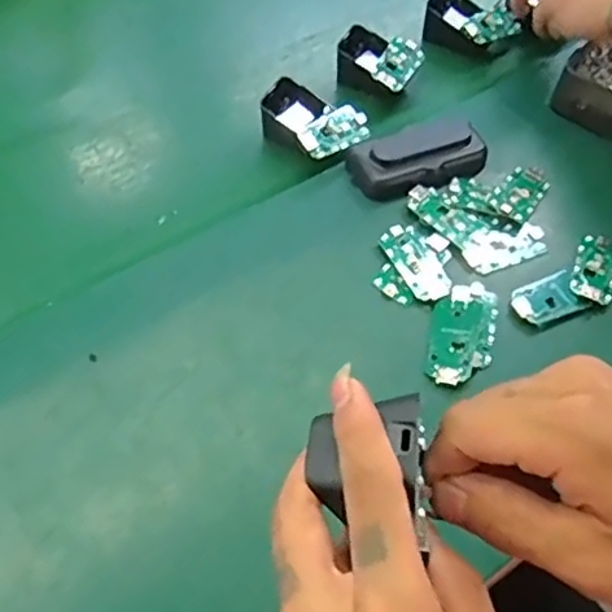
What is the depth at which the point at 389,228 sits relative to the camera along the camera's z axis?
53.4 centimetres

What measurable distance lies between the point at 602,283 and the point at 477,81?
0.248 meters

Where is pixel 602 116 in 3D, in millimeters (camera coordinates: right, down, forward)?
(244, -156, 591)

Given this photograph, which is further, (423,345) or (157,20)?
(157,20)

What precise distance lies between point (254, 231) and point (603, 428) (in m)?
0.359

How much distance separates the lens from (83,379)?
463mm

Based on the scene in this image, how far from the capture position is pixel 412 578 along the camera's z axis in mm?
214

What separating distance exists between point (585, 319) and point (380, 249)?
5.95 inches

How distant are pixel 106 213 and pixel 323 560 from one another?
37.4 cm

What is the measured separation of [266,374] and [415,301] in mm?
116

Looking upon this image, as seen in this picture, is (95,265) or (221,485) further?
(95,265)

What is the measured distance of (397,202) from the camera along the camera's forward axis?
547 millimetres

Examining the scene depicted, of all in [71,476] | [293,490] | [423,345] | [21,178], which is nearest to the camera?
[293,490]

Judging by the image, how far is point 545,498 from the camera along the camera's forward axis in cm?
25.0

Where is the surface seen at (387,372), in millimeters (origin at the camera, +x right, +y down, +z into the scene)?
(53, 44, 482)

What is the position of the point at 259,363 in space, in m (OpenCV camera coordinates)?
(-0.030, 0.037, 0.478)

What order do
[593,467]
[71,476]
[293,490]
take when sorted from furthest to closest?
[71,476] → [293,490] → [593,467]

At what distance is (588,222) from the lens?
0.552 meters

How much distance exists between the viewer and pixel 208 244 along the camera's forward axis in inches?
21.51

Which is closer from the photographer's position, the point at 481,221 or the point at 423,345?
the point at 423,345

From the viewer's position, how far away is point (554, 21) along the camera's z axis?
1.971 feet

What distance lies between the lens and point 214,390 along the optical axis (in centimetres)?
46.3

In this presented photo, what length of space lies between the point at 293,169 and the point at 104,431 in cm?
25.7
